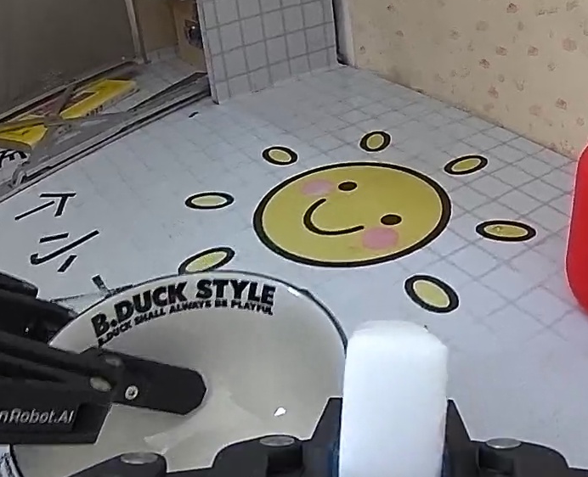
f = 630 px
Q: What's the distance to the white sponge block at <392, 388> from the camera position? (Unit: inches)
A: 4.0 inches.
Q: distance camera pixel <64, 36>
(Unit: inches)
A: 26.5 inches.
Q: Quick one: pixel <465, 398> or pixel <548, 139>, which is farther out from the camera?
A: Pixel <548, 139>.
